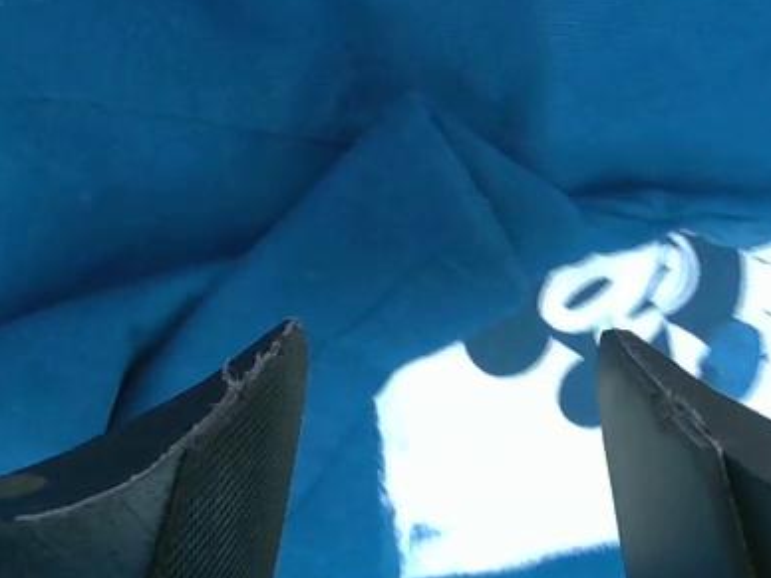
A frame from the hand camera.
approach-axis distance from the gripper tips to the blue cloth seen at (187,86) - 58 millimeters
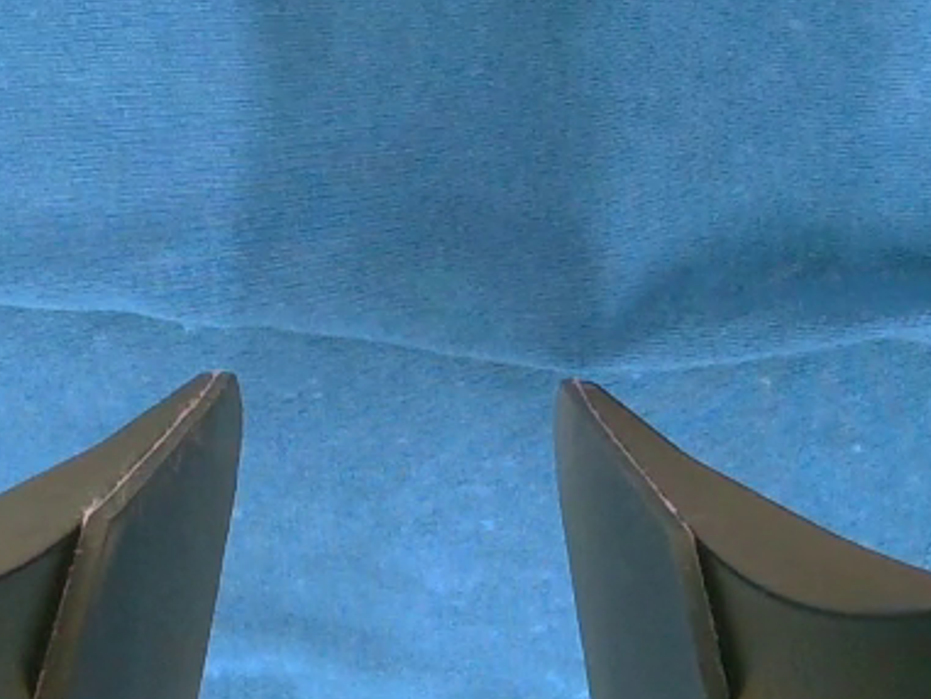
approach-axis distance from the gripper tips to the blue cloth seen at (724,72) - 54 millimeters
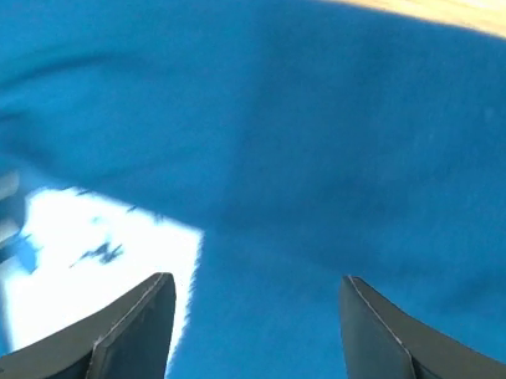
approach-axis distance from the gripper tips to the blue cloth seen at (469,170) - 49 millimeters
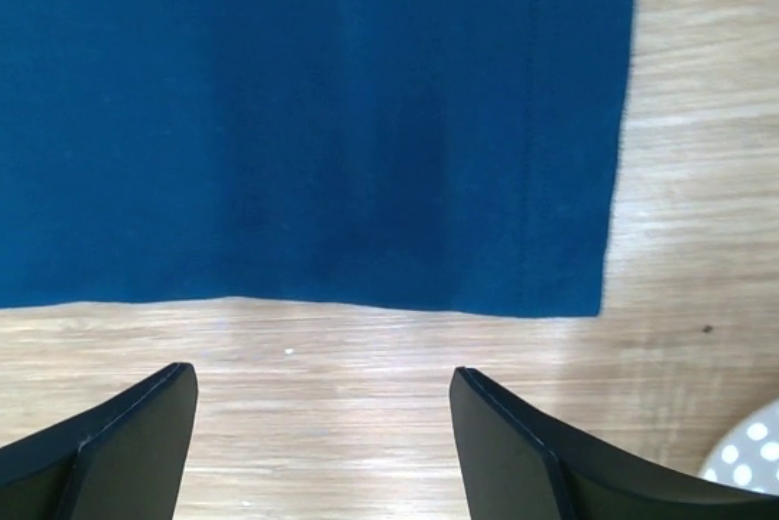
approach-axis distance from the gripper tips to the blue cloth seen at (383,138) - 75 millimeters
